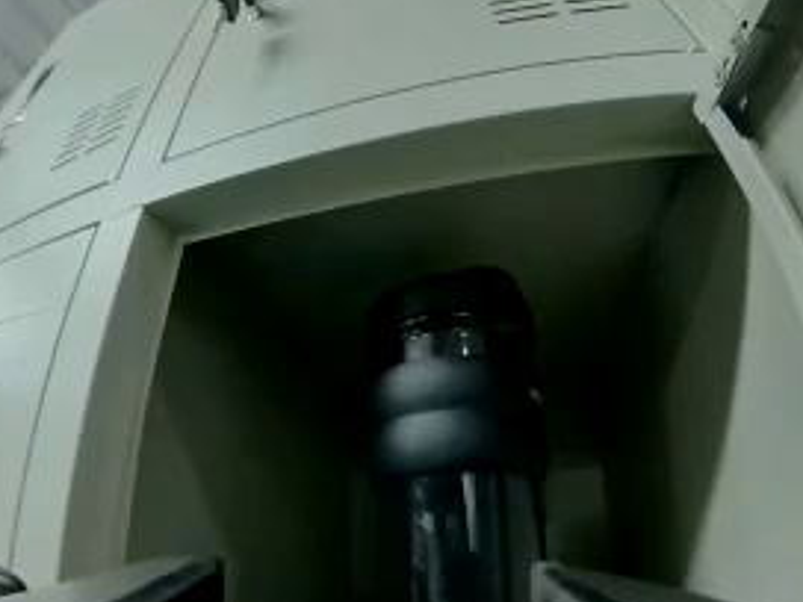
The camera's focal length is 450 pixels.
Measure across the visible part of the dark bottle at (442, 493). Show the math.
Actual size ~ 7.4 cm
Edge pixels: (376, 496), (541, 490)
Apparent size = sqrt((541 - 376)**2 + (496 - 490)**2) = 165 px
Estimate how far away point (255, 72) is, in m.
0.230
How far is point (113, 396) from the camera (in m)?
0.167
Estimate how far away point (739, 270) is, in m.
0.165
